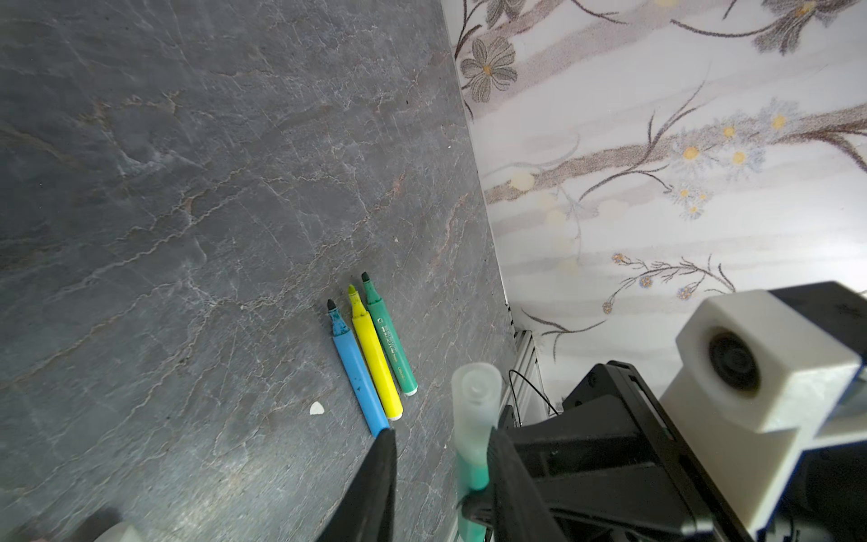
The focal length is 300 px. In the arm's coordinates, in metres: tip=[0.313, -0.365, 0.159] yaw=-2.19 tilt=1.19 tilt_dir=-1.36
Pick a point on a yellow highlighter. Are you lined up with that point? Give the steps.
Yellow highlighter: at (365, 332)
Where the gripper would land if lowered straight down: (209, 411)
Error right in the picture ~ 0.098 m
Error up in the picture ~ 0.047 m
Picture right, in the arm's axes = (cos(yaw), sin(yaw)) = (cos(-2.19), sin(-2.19)) = (-0.580, -0.814)
Picture up, in the arm's axes = (-sin(yaw), cos(yaw)) = (0.814, -0.580)
Move = error right * picture right + error up * picture up = 0.098 * (-0.580, -0.814) + 0.047 * (0.814, -0.580) = (-0.019, -0.107) m
Target = tip + move = (0.313, -0.365) + (-0.019, -0.107) = (0.294, -0.472) m
Length of the move = sqrt((-0.019)**2 + (-0.107)**2) = 0.109 m
Lined up (within 0.02 m)? 0.109 >= 0.02, so no
